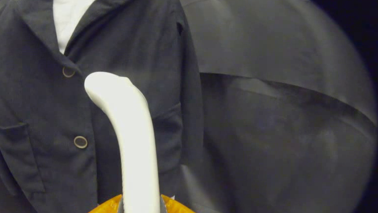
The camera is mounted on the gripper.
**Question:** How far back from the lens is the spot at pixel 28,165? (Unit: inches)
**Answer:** 5.0in

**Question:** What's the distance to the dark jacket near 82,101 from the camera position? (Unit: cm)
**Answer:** 18.0cm

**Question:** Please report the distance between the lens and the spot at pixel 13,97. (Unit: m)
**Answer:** 0.114m

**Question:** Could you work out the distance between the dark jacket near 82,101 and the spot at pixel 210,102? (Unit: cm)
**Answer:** 46.0cm

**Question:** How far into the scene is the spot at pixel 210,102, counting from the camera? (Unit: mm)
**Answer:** 583mm

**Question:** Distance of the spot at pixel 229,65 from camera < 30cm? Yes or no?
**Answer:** no

